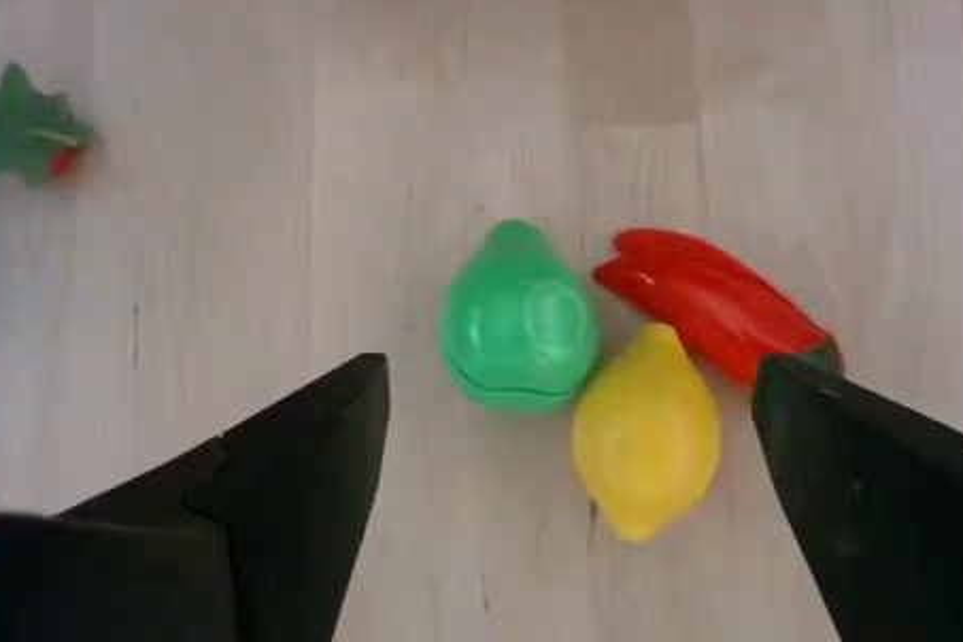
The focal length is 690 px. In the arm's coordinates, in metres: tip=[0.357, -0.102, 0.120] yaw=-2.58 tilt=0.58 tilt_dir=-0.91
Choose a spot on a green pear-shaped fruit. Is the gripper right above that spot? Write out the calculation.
Green pear-shaped fruit: at (519, 322)
Spot straight below the gripper: (548, 405)
Offset right in the image ~ -0.008 m
Offset up in the image ~ 0.021 m
Image right, in the arm's axes = (cos(yaw), sin(yaw)) = (cos(-2.58), sin(-2.58)) = (-0.846, -0.533)
Image up, in the arm's axes = (-sin(yaw), cos(yaw)) = (0.533, -0.846)
Move = offset right * image right + offset up * image up = -0.008 * (-0.846, -0.533) + 0.021 * (0.533, -0.846) = (0.018, -0.014) m
Goal = tip + move = (0.357, -0.102) + (0.018, -0.014) = (0.375, -0.116) m
Distance to move = sqrt(0.018**2 + (-0.014)**2) = 0.023 m
Lined up (within 0.02 m)? 0.023 >= 0.02, so no
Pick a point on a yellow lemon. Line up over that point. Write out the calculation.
Yellow lemon: at (647, 417)
Spot straight below the gripper: (548, 405)
Offset right in the image ~ 0.026 m
Offset up in the image ~ -0.003 m
Image right, in the arm's axes = (cos(yaw), sin(yaw)) = (cos(-2.58), sin(-2.58)) = (-0.846, -0.533)
Image up, in the arm's axes = (-sin(yaw), cos(yaw)) = (0.533, -0.846)
Move = offset right * image right + offset up * image up = 0.026 * (-0.846, -0.533) + (-0.003) * (0.533, -0.846) = (-0.024, -0.011) m
Goal = tip + move = (0.357, -0.102) + (-0.024, -0.011) = (0.333, -0.113) m
Distance to move = sqrt((-0.024)**2 + (-0.011)**2) = 0.026 m
Already lined up (within 0.02 m)? 0.026 >= 0.02, so no
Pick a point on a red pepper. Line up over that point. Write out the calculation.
Red pepper: at (677, 277)
Spot straight below the gripper: (548, 405)
Offset right in the image ~ 0.040 m
Offset up in the image ~ 0.040 m
Image right, in the arm's axes = (cos(yaw), sin(yaw)) = (cos(-2.58), sin(-2.58)) = (-0.846, -0.533)
Image up, in the arm's axes = (-sin(yaw), cos(yaw)) = (0.533, -0.846)
Move = offset right * image right + offset up * image up = 0.040 * (-0.846, -0.533) + 0.040 * (0.533, -0.846) = (-0.013, -0.055) m
Goal = tip + move = (0.357, -0.102) + (-0.013, -0.055) = (0.344, -0.157) m
Distance to move = sqrt((-0.013)**2 + (-0.055)**2) = 0.057 m
Already lined up (within 0.02 m)? 0.057 >= 0.02, so no
